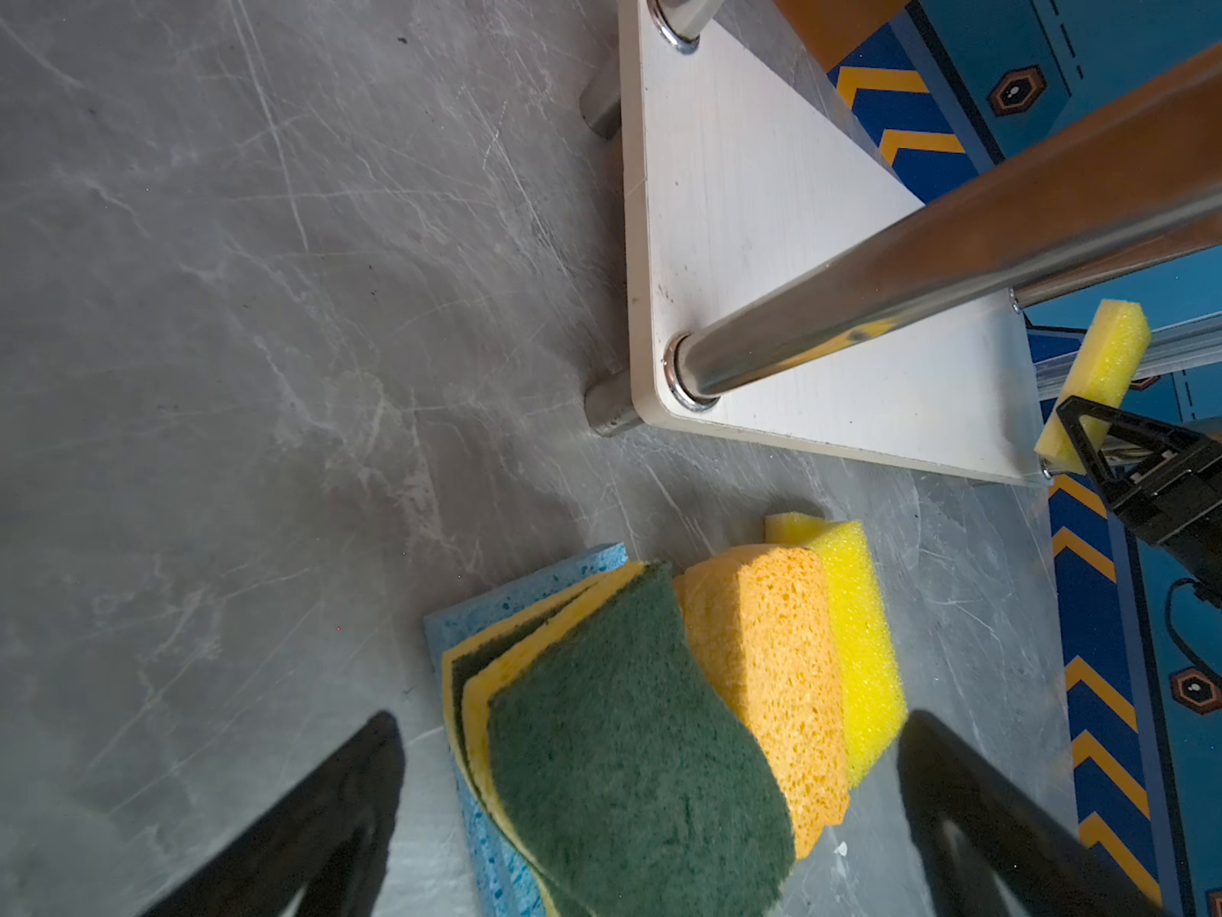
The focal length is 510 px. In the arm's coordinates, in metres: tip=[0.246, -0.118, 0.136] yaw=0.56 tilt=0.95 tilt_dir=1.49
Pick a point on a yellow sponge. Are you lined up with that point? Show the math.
Yellow sponge: pixel (837, 539)
Spot straight below the gripper: (531, 706)
Gap right in the image ≈ 0.201 m
Gap up in the image ≈ 0.051 m
Image right, in the arm's axes = (cos(yaw), sin(yaw)) = (cos(0.56), sin(0.56)) = (0.847, 0.531)
Image up, in the arm's axes = (-sin(yaw), cos(yaw)) = (-0.531, 0.847)
Move = gap right × image right + gap up × image up = 0.201 × (0.847, 0.531) + 0.051 × (-0.531, 0.847) = (0.143, 0.150) m
New position = tip + move = (0.246, -0.118) + (0.143, 0.150) = (0.389, 0.032) m
Distance to move = √(0.143² + 0.150²) = 0.207 m
Lined up (within 0.02 m)? 0.207 ≥ 0.02, so no
